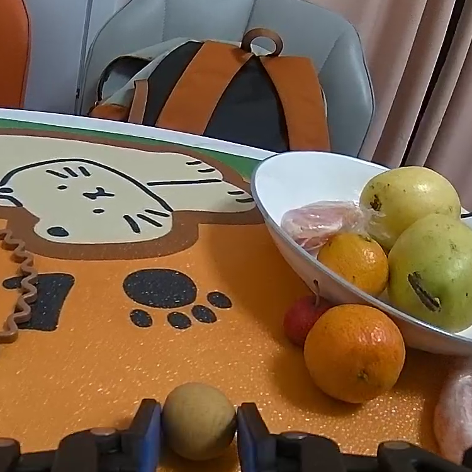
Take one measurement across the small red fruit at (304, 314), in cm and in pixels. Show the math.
Actual span ≈ 2.4 cm
Edge pixels: (287, 337), (318, 297)
Span in the image = √((318 - 287)² + (337 - 297)²) = 51 px
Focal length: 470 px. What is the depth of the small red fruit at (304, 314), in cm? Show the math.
Distance = focal length × actual span / span in the image = 470 × 2.4 / 51 = 22.1 cm
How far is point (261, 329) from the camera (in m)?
0.23
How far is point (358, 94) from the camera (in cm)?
66.1
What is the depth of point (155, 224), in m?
0.28
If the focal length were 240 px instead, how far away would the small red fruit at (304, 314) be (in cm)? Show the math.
Distance = focal length × actual span / span in the image = 240 × 2.4 / 51 = 11.3 cm
